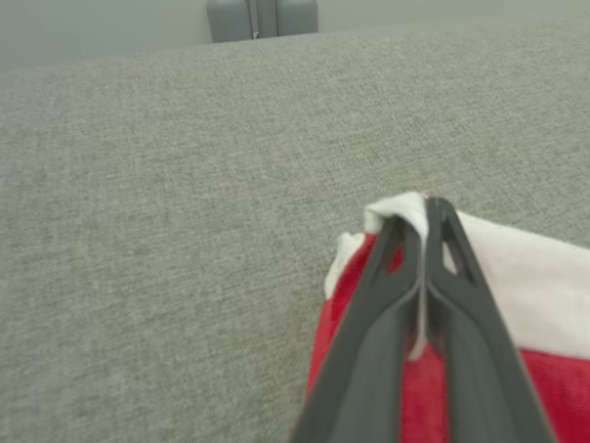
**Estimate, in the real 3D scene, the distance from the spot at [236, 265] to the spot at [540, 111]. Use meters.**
Straight line: 0.132 m.

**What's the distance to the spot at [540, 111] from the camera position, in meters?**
The depth is 0.176 m.

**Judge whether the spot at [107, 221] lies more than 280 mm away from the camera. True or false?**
False

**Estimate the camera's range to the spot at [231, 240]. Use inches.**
About 5.6 in from the camera.

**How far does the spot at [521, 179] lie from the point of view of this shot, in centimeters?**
Somewhere near 15.1 cm.

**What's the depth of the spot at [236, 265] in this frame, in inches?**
Its depth is about 5.4 in.

